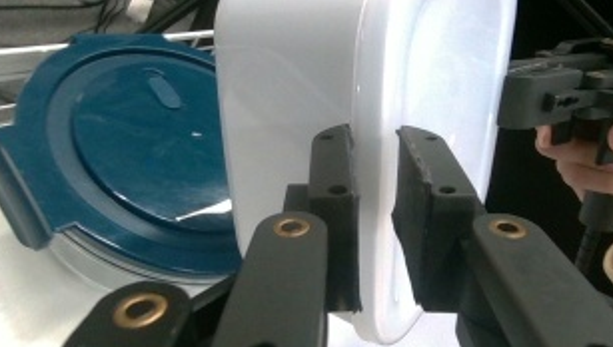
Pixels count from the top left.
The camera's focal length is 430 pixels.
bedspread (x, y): Not in frame
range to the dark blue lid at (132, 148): 20 cm
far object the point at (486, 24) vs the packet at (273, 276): Not found
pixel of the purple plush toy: Not in frame
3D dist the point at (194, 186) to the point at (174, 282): 5 cm
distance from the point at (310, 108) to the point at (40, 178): 11 cm
